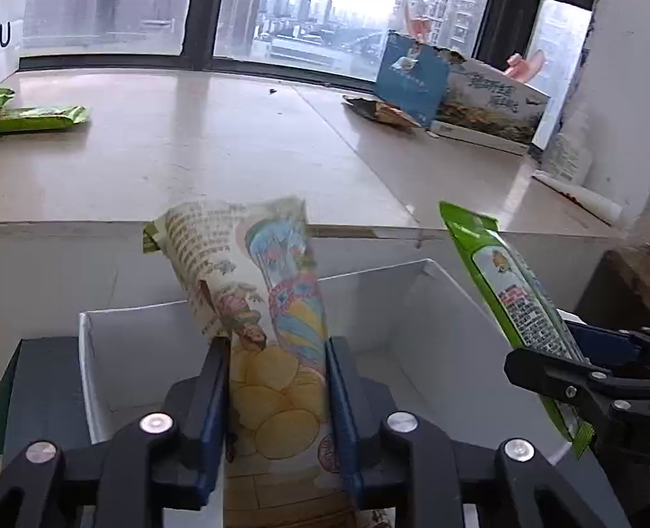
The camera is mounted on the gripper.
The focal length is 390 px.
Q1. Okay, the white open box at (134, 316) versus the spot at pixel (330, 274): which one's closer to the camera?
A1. That's the white open box at (134, 316).

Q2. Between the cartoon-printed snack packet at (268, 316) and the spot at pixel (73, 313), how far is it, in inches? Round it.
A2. They're about 11in apart.

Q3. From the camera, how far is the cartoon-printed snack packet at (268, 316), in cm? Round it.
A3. Maybe 11cm.

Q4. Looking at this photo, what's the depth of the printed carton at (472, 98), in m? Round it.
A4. Maybe 0.65m.

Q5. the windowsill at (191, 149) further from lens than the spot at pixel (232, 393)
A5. Yep.

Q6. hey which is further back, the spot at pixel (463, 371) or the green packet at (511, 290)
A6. The spot at pixel (463, 371) sits farther back.

